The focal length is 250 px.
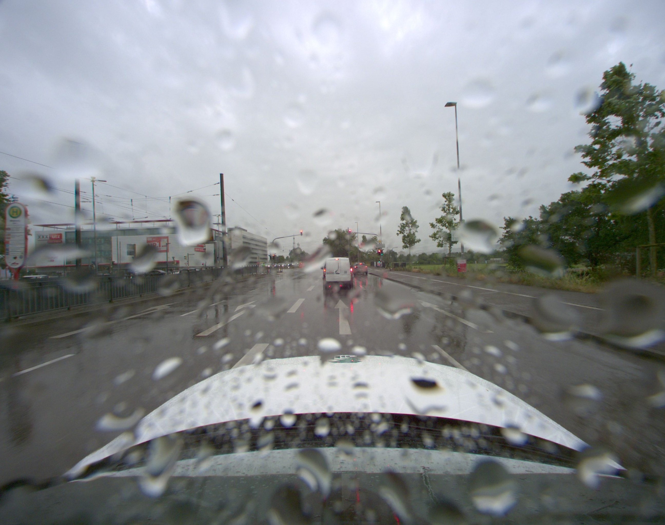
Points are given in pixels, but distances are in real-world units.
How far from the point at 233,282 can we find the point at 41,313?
1178 centimetres

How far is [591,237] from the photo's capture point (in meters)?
40.2

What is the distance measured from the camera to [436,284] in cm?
1364

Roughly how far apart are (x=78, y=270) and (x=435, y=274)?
28.8 meters

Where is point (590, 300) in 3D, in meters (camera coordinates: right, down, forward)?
(7.41, 1.12, 7.29)

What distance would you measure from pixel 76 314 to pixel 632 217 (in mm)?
44428

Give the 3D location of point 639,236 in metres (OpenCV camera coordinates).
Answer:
(35.01, -2.83, 28.84)

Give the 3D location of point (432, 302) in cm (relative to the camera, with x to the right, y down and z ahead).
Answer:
(336, 145, 877)

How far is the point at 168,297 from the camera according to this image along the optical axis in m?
11.5

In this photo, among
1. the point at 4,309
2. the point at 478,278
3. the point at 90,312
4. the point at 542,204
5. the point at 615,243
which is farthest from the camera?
the point at 542,204

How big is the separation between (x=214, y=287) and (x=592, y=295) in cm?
1793

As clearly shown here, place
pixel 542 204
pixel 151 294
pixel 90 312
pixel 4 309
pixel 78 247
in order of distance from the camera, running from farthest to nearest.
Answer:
pixel 542 204 → pixel 78 247 → pixel 151 294 → pixel 90 312 → pixel 4 309

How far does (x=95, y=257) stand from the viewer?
33416mm

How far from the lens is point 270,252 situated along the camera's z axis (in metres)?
39.3

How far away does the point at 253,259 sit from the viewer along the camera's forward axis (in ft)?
204

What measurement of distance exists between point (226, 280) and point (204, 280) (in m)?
2.80

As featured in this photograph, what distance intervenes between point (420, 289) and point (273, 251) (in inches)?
1197

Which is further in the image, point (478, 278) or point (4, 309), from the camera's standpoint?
point (478, 278)

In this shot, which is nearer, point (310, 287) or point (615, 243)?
point (310, 287)

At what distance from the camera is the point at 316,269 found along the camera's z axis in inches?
544

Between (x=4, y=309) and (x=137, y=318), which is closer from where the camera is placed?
(x=4, y=309)

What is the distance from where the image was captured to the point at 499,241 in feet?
158

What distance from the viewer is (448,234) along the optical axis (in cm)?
2085
